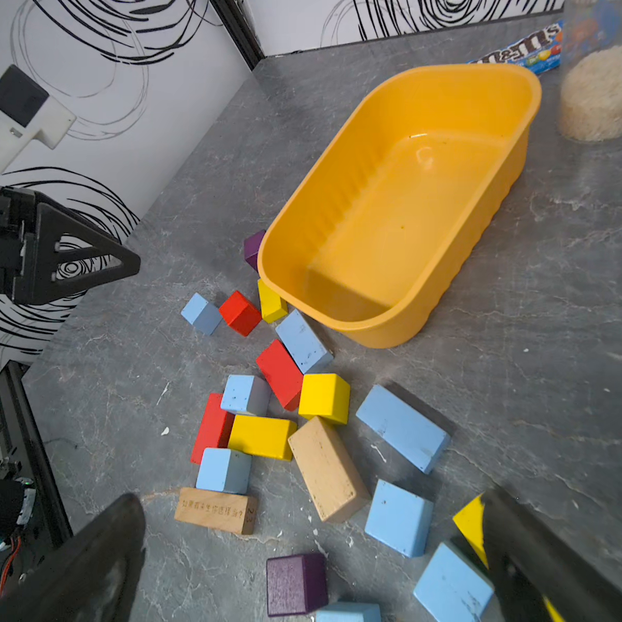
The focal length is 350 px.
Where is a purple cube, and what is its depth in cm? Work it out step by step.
Position in the image: (296, 575)
Edges: (267, 586), (326, 582)
Span in pixels = sqrt((326 - 267)**2 + (586 - 582)**2) = 59 px
Actual span ~ 3.8 cm
Depth = focal length * actual span / span in pixels = 350 * 3.8 / 59 = 22.5 cm
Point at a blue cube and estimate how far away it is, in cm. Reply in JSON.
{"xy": [399, 517], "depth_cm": 20.5}
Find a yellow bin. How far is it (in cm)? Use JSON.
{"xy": [375, 231], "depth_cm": 34.8}
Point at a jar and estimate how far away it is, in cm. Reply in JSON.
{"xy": [620, 35], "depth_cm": 22.3}
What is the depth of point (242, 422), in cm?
30.8
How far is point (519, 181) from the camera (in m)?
0.300
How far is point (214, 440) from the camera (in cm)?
31.2
